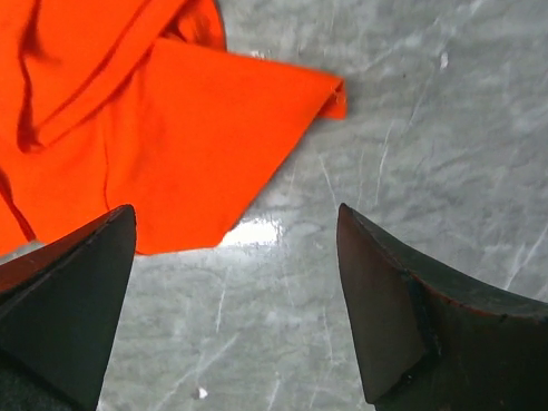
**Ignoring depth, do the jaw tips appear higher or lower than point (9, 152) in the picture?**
The jaw tips are lower in the picture.

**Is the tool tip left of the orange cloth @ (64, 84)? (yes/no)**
no

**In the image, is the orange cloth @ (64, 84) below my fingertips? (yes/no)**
No.

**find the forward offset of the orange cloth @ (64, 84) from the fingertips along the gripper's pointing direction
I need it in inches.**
Looks like 5.2 inches.

